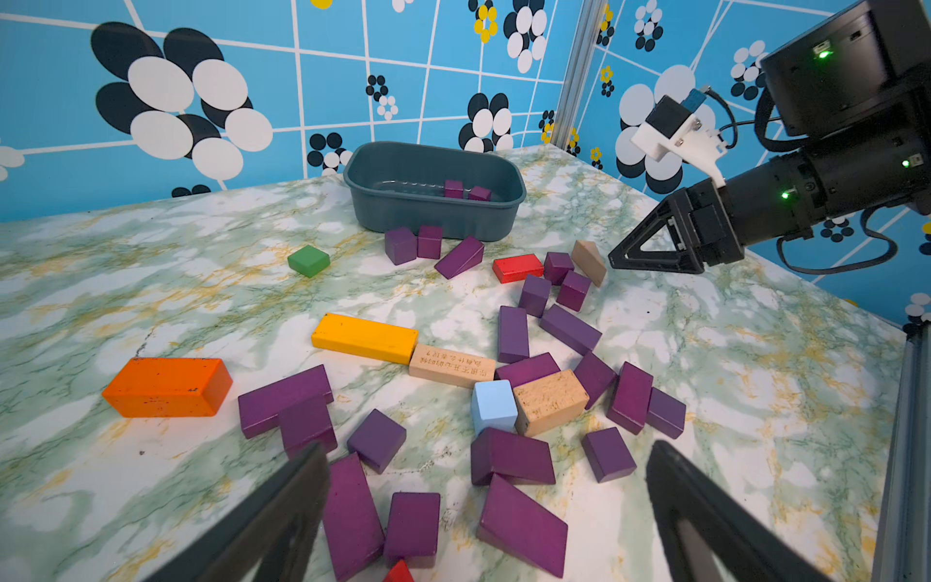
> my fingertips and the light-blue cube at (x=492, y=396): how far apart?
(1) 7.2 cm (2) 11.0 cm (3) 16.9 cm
(3)
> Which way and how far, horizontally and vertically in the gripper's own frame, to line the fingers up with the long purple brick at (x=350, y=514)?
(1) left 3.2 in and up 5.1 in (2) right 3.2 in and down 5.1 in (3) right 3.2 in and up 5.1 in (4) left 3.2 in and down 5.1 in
(4)
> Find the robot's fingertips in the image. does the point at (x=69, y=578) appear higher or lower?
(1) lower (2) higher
(1)
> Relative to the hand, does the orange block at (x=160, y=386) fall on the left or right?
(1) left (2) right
(1)
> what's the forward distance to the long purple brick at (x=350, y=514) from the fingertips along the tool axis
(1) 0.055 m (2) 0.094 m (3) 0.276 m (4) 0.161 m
(1)
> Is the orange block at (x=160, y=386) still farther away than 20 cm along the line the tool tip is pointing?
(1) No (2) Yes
(1)
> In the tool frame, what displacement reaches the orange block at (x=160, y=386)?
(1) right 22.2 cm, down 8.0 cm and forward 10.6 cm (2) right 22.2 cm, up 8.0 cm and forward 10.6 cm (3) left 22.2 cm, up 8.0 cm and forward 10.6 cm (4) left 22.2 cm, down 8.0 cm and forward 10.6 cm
(4)
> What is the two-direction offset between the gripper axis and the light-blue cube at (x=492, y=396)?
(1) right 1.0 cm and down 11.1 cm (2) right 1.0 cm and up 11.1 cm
(1)
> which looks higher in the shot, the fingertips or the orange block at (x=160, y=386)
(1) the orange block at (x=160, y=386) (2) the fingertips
(1)
